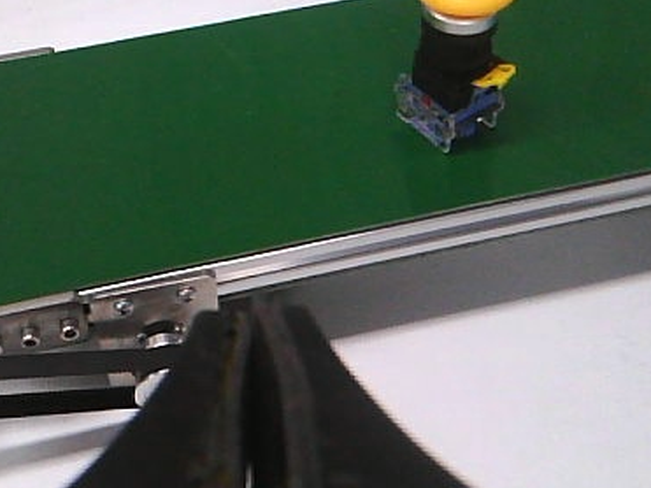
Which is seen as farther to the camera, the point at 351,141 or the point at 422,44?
the point at 351,141

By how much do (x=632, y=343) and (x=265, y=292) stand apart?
162mm

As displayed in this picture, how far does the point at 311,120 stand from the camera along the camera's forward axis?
38.1cm

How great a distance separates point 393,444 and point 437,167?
0.28 m

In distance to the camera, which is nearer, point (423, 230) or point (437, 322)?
point (423, 230)

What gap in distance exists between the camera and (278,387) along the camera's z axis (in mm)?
98

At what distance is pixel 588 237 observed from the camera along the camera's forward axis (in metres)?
0.42

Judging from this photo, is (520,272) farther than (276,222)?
Yes

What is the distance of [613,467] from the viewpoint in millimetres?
357

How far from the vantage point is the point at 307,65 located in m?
0.41

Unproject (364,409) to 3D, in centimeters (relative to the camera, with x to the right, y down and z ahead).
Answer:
(0.4, 1.7, 9.1)

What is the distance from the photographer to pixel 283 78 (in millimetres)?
399

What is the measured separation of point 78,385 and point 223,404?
0.25m

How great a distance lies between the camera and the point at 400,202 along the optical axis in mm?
349

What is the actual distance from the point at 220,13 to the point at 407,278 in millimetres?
234

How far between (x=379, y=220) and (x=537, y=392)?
102 millimetres

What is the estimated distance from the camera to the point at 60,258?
0.33 m

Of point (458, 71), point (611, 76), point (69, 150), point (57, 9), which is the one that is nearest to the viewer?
point (458, 71)

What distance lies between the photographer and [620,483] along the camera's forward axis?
0.35 m

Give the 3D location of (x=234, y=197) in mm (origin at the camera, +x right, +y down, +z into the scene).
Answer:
(-37, -19, 352)

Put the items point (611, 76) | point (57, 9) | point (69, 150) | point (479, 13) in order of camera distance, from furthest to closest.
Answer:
point (57, 9)
point (611, 76)
point (69, 150)
point (479, 13)

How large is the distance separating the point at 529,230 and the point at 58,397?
200 mm

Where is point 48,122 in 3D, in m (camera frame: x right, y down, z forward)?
(-0.126, -0.055, 0.380)
